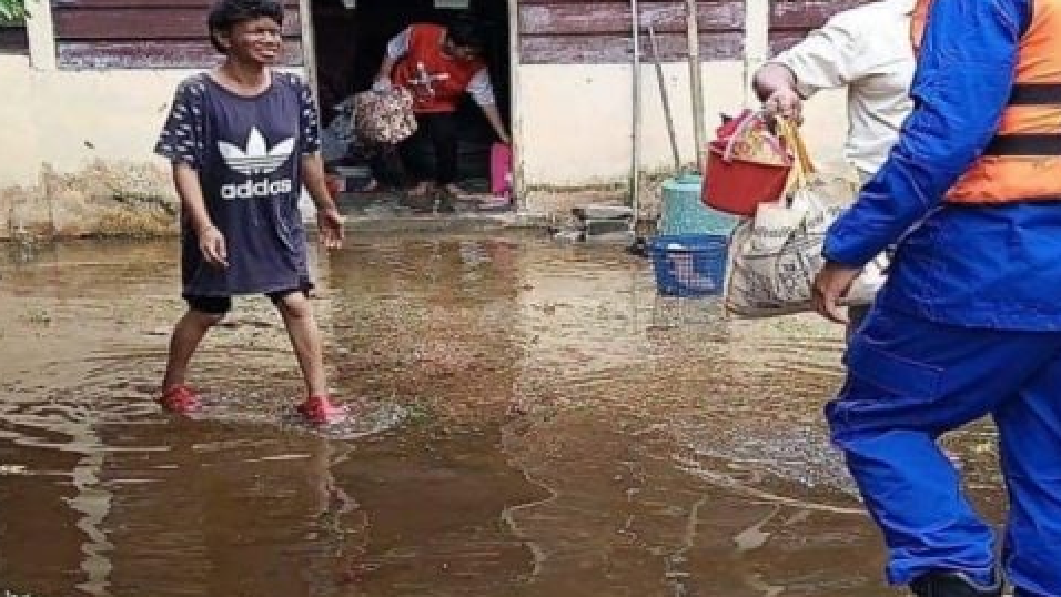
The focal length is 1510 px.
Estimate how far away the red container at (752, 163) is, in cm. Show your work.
Edges: (747, 108), (747, 217)
Physical size: about 28.0 cm
Apparent size = 217 - 108 = 109 px
Depth = focal length * physical size / apparent size = 1510 * 28.0 / 109 = 387.9 cm
